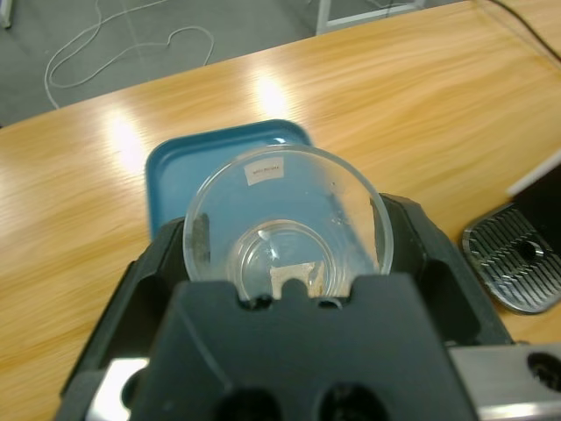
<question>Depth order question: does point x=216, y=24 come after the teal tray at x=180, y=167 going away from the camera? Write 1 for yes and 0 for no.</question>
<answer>1</answer>
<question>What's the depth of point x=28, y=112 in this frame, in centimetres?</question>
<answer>128.9cm</answer>
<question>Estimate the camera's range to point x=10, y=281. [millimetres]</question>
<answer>218mm</answer>
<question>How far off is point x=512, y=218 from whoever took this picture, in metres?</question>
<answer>0.224m</answer>
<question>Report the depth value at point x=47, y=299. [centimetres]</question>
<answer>21.3cm</answer>
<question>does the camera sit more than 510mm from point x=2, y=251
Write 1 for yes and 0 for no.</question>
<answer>0</answer>
